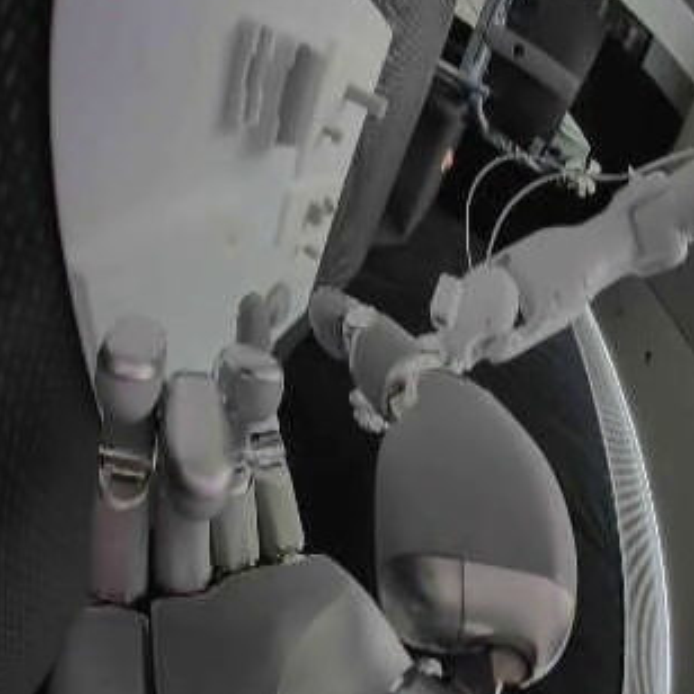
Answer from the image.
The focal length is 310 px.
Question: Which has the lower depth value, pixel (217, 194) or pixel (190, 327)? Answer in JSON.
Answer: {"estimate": "pixel (217, 194)"}

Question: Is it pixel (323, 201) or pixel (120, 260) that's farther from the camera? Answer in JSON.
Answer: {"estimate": "pixel (323, 201)"}

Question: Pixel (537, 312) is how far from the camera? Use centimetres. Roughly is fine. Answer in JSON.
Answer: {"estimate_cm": 36}

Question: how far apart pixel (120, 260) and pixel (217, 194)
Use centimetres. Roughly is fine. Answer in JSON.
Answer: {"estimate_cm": 8}

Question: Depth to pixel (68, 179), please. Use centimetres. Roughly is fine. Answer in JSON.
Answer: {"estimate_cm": 9}

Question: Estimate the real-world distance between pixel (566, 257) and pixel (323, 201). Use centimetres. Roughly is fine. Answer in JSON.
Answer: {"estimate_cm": 32}

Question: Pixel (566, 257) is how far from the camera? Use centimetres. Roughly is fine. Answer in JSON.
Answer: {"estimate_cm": 35}

